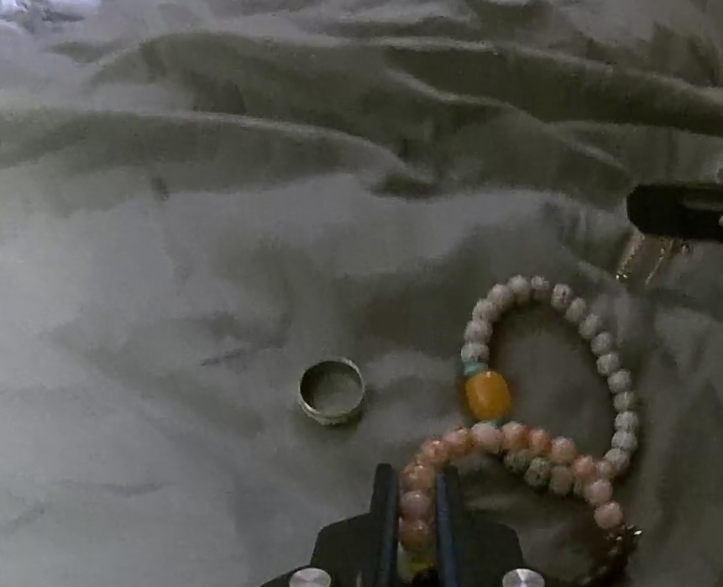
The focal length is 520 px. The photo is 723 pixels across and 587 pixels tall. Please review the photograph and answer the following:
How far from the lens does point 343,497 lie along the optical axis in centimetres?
12.8

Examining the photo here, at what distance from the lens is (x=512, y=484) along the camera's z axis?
0.439 ft

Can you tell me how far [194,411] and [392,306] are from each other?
69mm

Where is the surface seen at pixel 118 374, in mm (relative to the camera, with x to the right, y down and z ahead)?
(-74, 22, 143)

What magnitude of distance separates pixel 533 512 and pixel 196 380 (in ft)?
0.34

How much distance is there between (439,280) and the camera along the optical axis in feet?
0.56

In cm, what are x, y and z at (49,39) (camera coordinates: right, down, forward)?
(-21.3, -17.8, 27.3)

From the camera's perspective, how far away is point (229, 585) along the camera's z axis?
109 millimetres

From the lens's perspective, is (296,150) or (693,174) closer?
(296,150)

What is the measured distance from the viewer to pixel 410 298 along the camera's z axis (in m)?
0.17

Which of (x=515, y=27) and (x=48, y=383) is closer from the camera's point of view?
(x=48, y=383)

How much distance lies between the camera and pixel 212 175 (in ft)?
0.62

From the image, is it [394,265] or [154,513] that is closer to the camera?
[154,513]

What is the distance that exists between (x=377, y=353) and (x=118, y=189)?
0.394 feet

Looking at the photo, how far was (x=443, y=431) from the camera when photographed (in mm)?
143

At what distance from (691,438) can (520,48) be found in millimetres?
202

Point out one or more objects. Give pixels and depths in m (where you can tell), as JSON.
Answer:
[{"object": "pink bead bracelet", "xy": [470, 442]}, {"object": "pale bead bracelet", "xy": [599, 340]}, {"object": "silver ring", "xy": [331, 395]}, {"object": "grey duvet", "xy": [255, 207], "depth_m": 0.183}]

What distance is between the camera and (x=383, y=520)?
9.7 cm
